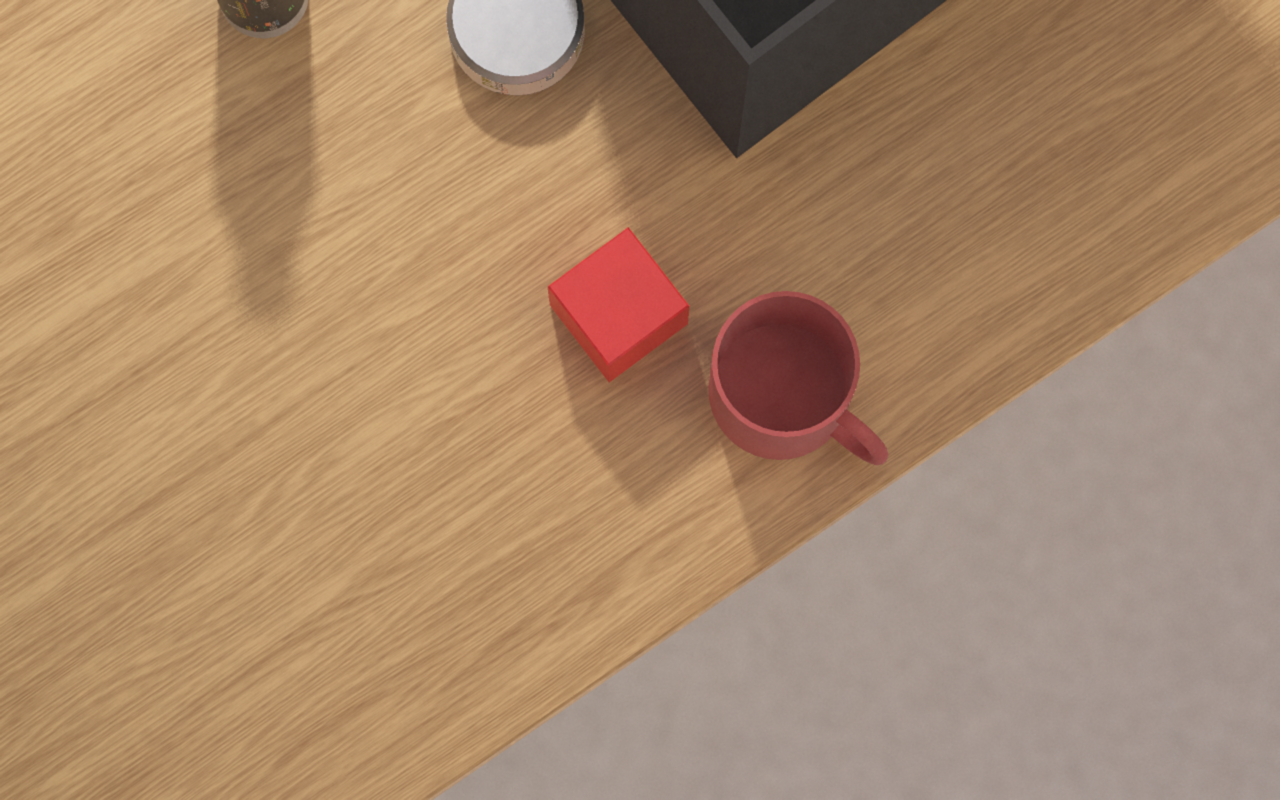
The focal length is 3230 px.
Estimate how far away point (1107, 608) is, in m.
2.908
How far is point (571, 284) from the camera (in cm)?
193.5
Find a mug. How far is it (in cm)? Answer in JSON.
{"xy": [789, 379], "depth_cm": 198.4}
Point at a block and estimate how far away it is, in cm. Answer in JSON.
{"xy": [618, 304], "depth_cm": 193.3}
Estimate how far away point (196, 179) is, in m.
2.007
